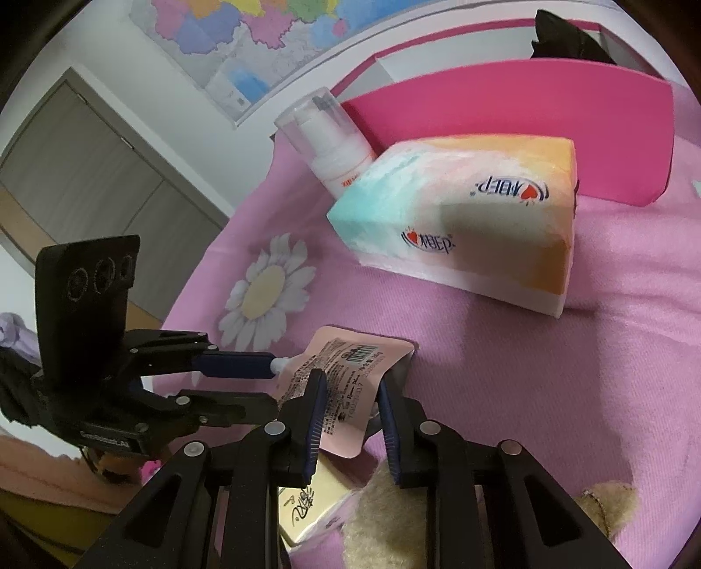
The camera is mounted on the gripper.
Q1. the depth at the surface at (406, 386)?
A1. It's roughly 13.1cm from the lens.

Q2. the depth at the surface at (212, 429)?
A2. It's roughly 19.7cm from the lens.

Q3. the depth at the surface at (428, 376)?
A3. It's roughly 12.7cm from the lens.

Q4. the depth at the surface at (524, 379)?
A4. It's roughly 10.0cm from the lens.

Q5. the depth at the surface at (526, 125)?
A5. It's roughly 10.0cm from the lens.

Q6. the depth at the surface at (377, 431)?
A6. It's roughly 11.9cm from the lens.

